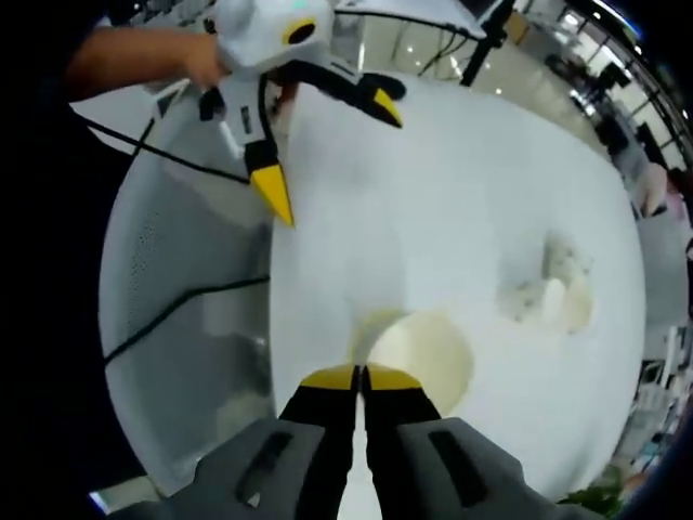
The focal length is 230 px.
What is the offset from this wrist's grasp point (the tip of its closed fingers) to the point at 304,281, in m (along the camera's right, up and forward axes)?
(-0.071, 0.035, 0.127)

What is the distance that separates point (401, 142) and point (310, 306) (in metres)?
0.259

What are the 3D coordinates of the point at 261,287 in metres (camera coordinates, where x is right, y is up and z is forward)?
(-0.121, -0.031, 0.270)

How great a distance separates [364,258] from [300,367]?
0.146 m

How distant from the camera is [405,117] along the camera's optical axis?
1.026ft

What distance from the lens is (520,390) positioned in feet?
0.789

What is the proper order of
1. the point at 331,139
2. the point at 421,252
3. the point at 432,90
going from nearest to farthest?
the point at 421,252 < the point at 331,139 < the point at 432,90

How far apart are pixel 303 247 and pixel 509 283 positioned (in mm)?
278

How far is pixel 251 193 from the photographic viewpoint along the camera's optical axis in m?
0.256

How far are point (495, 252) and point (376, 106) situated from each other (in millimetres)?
239

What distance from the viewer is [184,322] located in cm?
17.3

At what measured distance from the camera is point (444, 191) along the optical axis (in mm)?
289

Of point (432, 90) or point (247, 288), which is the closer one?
point (247, 288)

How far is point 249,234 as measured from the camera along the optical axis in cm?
25.7

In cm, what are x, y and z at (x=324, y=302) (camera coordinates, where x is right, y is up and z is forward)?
(-3.7, -4.4, 25.1)

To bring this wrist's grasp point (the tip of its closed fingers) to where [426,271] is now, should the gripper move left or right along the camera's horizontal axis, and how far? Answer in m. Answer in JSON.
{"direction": "right", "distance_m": 0.070}

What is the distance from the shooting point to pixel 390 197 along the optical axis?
0.921ft

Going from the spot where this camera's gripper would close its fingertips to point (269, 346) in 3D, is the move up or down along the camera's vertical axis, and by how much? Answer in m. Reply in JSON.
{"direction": "down", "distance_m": 0.050}

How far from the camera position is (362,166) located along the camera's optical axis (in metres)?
0.288

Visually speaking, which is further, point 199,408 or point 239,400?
point 239,400

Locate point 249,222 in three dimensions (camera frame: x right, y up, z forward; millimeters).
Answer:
(-132, 50, 256)

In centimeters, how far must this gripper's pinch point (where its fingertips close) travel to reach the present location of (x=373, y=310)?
12.6

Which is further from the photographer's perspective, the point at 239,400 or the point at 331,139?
the point at 331,139

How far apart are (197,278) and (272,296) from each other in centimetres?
8.9

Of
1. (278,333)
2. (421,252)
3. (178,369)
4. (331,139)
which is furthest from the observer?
(331,139)

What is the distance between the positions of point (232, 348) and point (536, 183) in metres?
0.545

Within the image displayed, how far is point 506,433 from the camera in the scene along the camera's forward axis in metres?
0.225
